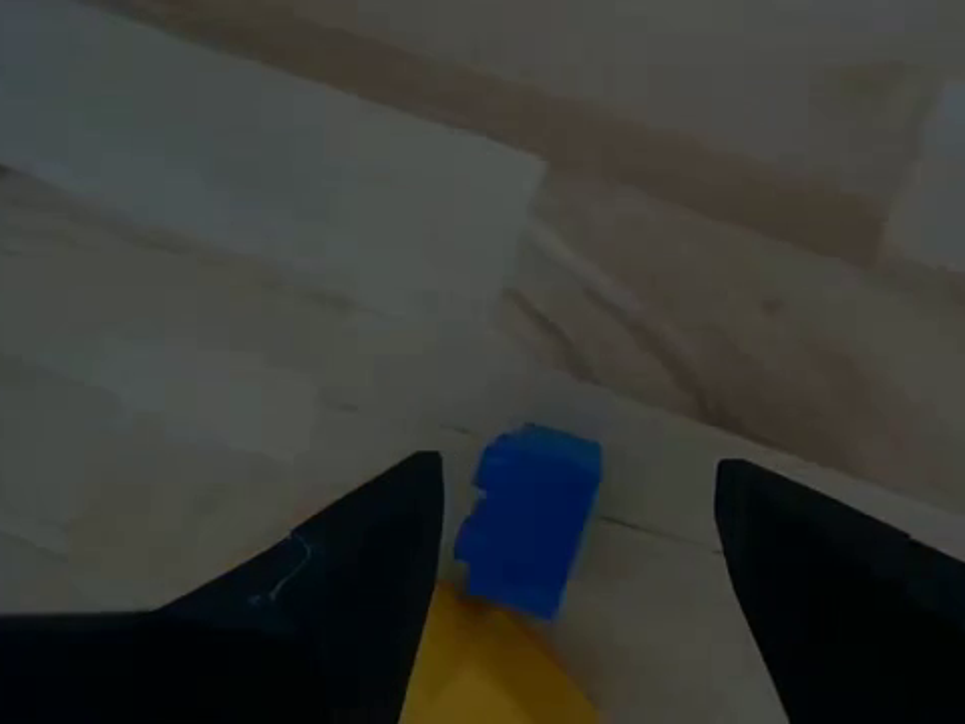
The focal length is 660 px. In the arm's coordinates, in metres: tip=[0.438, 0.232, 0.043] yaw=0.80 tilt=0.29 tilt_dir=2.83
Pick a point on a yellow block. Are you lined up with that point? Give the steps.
Yellow block: at (487, 664)
Going straight down, the gripper lands at: (596, 427)
Gap right in the picture ≈ -0.022 m
Gap up in the picture ≈ -0.048 m
Picture right, in the arm's axes = (cos(yaw), sin(yaw)) = (cos(0.80), sin(0.80)) = (0.697, 0.717)
Picture up, in the arm's axes = (-sin(yaw), cos(yaw)) = (-0.717, 0.697)
Move = gap right * picture right + gap up * picture up = -0.022 * (0.697, 0.717) + (-0.048) * (-0.717, 0.697) = (0.019, -0.049) m
Target = tip + move = (0.438, 0.232) + (0.019, -0.049) = (0.457, 0.183) m
Length of the move = sqrt(0.019^2 + (-0.049)^2) = 0.053 m
Lined up (within 0.02 m)? 0.053 >= 0.02, so no
